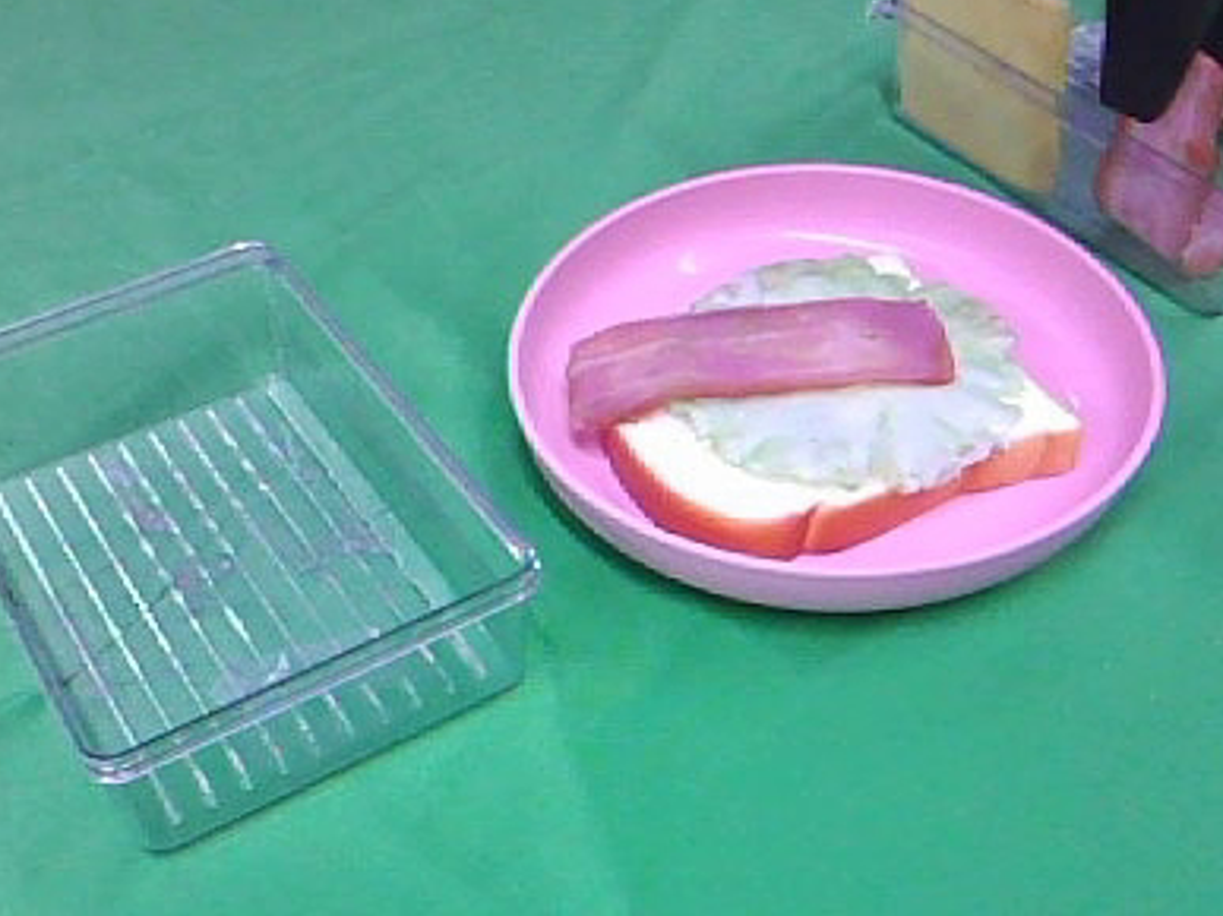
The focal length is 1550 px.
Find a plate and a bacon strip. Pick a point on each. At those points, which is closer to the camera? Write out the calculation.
Plate: at (665, 247), depth: about 57.3 cm
Bacon strip: at (630, 367), depth: about 51.7 cm
Compare the depths: 51.7 < 57.3
Answer: bacon strip
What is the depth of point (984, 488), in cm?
50.3
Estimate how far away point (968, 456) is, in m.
0.488
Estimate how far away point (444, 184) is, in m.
0.640
